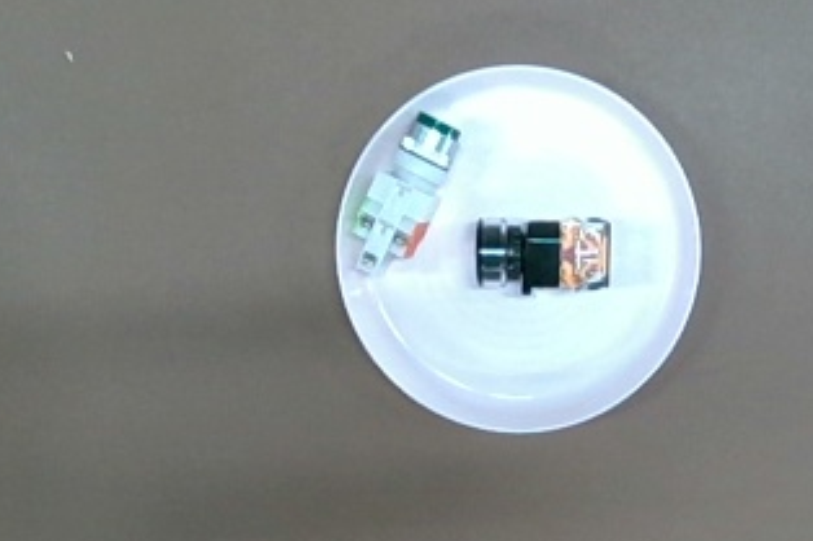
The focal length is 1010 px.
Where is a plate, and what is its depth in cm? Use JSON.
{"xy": [501, 361], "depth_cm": 53.3}
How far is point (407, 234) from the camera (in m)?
0.486
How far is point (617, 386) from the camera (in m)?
0.526
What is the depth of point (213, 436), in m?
0.547
